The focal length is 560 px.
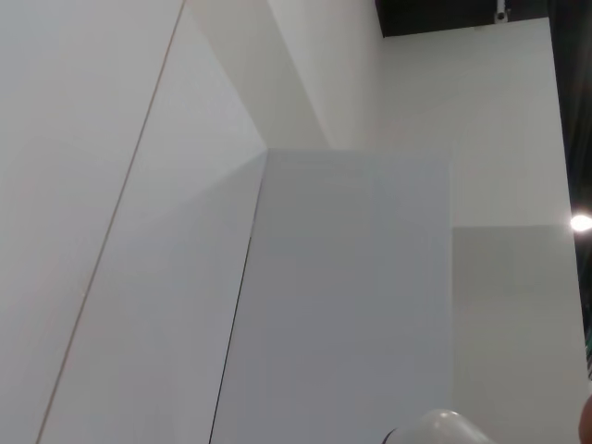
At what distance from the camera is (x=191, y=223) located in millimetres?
891

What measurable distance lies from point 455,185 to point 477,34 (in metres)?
0.90

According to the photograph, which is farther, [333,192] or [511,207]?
[511,207]

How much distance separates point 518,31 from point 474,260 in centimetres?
123.4

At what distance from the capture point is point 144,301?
2.507 feet

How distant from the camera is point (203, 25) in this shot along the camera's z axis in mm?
1094

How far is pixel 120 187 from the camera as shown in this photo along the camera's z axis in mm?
729

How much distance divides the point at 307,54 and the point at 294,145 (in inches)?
13.23

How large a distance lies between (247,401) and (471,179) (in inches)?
61.44

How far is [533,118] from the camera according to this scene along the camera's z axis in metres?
2.28

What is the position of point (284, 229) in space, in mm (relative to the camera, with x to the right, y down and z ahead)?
(-10, 10, 1096)

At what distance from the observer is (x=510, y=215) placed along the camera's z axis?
6.751ft

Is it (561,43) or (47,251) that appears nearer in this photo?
(47,251)

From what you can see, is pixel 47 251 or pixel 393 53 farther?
pixel 393 53

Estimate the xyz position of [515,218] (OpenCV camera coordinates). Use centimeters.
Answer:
(81.3, -2.1, 204.3)

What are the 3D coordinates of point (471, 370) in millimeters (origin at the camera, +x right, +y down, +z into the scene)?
(564, 454, 1764)

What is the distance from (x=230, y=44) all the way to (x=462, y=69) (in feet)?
5.45

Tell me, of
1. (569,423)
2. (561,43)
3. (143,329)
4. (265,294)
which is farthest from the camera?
(561,43)

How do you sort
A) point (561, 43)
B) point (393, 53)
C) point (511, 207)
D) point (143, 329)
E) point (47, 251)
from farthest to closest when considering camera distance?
point (561, 43) → point (393, 53) → point (511, 207) → point (143, 329) → point (47, 251)

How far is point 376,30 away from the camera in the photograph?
8.690ft

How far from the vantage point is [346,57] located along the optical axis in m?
2.10

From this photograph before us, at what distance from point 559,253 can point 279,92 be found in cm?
112.6

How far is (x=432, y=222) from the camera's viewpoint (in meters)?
1.05
